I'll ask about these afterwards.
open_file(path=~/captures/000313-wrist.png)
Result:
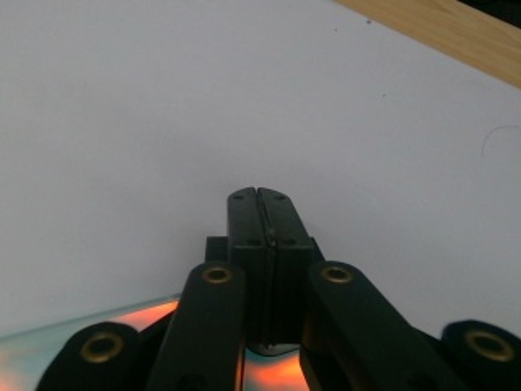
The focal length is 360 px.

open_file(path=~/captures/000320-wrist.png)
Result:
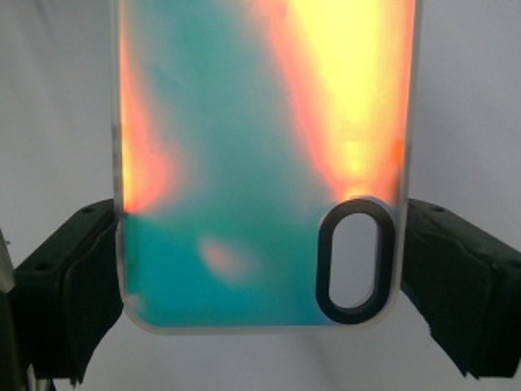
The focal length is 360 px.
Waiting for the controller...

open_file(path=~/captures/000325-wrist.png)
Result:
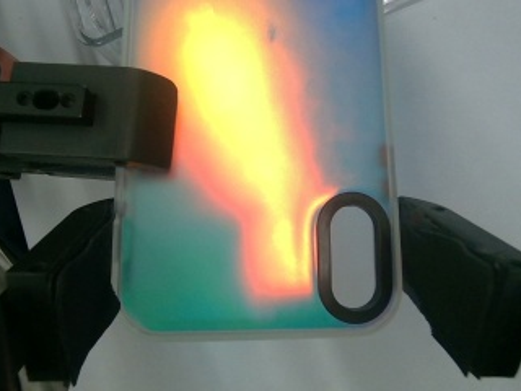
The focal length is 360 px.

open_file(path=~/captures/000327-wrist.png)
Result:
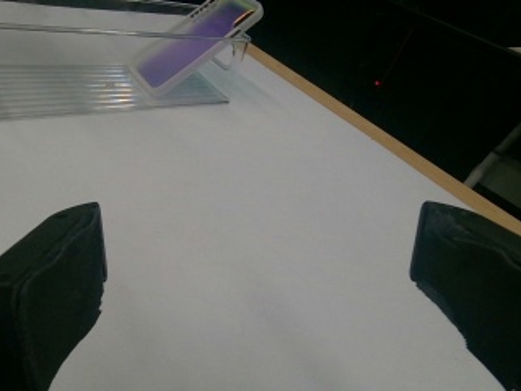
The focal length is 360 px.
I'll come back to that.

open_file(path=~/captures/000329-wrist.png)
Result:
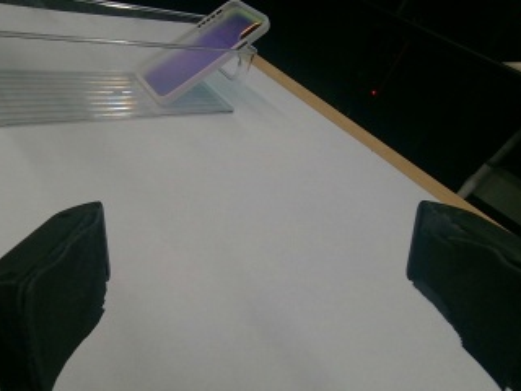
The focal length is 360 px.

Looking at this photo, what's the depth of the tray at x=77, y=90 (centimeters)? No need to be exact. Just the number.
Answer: 32
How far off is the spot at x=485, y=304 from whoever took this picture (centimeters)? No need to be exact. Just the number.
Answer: 7
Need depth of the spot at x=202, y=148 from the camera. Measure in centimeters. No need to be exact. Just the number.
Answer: 33
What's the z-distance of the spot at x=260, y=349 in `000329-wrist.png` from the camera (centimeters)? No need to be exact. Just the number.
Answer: 20
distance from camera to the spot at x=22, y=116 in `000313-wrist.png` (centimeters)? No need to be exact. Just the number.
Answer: 12
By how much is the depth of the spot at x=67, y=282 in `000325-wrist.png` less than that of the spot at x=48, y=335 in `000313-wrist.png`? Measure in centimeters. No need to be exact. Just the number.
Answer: 3
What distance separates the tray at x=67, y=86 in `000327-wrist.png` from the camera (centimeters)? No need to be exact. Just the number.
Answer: 32
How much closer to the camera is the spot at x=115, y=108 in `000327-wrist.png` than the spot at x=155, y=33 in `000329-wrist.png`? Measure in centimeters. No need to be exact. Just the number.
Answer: 12
